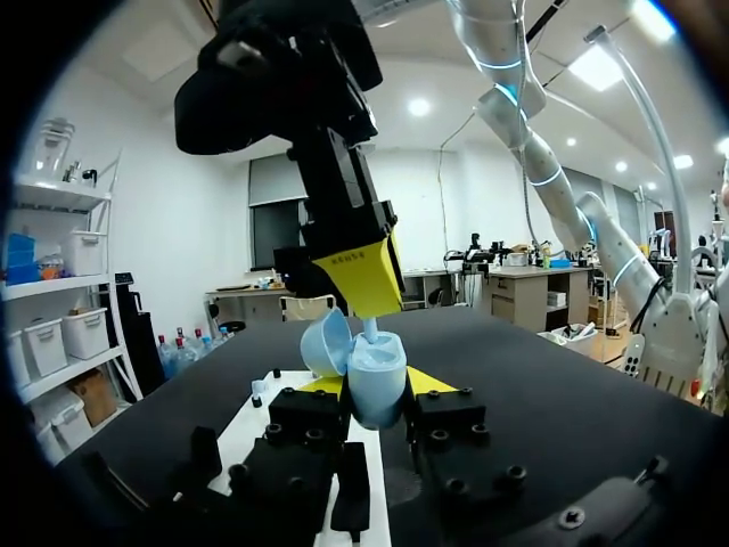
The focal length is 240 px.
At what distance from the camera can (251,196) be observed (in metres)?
2.807

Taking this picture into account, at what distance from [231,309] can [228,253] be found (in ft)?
2.348

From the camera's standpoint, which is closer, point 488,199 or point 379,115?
point 379,115

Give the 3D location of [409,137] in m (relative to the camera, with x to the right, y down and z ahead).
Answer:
(0.418, -1.741, 2.583)

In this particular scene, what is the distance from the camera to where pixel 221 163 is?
2403mm

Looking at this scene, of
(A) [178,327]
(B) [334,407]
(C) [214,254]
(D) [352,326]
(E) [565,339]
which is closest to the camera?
(B) [334,407]

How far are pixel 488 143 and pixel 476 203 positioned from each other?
967 mm

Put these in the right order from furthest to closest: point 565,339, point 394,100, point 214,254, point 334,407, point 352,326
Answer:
1. point 214,254
2. point 394,100
3. point 565,339
4. point 352,326
5. point 334,407

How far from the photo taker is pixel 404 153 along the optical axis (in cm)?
283.2

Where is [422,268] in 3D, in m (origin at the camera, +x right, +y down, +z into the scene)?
(0.536, -0.114, 2.745)

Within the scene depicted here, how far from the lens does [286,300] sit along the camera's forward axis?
1755mm

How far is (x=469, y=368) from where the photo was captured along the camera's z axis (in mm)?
314

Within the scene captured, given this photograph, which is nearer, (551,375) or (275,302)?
(551,375)

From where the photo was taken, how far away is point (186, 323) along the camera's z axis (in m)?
1.771

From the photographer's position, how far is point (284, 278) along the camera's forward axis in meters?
2.367

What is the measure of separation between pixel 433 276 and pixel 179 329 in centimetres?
255.9

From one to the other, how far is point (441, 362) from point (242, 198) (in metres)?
3.291

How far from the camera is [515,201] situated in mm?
2691

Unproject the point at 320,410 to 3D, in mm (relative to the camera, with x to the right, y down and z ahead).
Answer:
(-19, 46, 73)

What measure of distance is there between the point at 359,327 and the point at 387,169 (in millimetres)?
2716

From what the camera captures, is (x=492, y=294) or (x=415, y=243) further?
(x=415, y=243)

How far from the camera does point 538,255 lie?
2.084 m

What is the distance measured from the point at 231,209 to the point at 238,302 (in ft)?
4.170
